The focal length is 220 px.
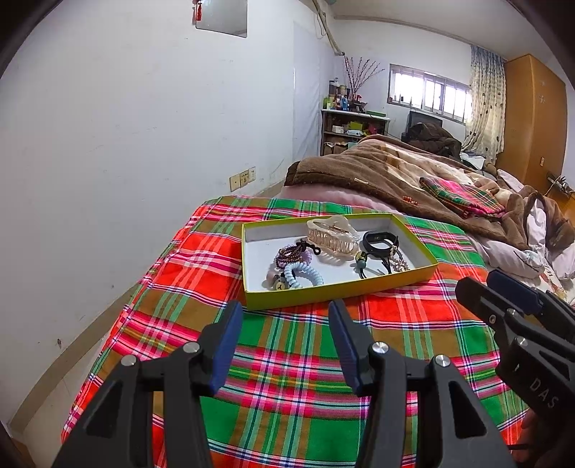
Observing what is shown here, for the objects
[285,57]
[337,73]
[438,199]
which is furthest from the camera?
[337,73]

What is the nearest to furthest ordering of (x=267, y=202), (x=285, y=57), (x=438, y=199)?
(x=267, y=202) → (x=438, y=199) → (x=285, y=57)

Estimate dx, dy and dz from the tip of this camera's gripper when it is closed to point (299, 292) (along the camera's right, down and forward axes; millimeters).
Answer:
(17, 15, 110)

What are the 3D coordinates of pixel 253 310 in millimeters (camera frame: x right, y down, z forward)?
(-35, 74, 252)

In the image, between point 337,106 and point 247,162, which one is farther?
point 337,106

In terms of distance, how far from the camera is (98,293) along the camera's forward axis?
2.127 feet

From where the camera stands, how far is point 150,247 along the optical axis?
0.87m

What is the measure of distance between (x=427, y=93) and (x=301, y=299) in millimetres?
2928

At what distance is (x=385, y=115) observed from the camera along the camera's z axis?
2038mm

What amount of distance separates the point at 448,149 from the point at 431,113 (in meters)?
0.55

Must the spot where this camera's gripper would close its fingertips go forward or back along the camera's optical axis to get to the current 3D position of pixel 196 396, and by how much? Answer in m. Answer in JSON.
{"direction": "back", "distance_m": 0.073}

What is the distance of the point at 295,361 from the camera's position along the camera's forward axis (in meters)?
0.20

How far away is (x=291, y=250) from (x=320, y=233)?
5.4cm

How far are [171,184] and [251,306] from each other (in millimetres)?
853

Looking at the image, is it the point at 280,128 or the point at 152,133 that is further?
the point at 280,128

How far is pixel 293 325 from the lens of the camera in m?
0.24

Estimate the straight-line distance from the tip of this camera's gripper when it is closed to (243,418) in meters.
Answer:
0.12

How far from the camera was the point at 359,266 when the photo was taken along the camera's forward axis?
0.30m

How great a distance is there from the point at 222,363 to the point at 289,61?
190.1 centimetres

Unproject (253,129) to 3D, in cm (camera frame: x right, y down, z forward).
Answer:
(-19.2, -74.5, 124.1)

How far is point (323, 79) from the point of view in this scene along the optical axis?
1.84 metres

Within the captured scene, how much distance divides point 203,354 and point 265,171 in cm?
156.4

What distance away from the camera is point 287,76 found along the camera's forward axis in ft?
4.33

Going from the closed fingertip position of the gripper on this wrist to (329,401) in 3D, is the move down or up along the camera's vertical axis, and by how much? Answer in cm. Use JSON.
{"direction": "down", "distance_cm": 10.7}

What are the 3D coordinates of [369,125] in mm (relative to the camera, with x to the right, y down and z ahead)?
(943, -1341, 2041)

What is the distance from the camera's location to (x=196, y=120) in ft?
2.80

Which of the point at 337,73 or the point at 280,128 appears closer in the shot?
the point at 280,128
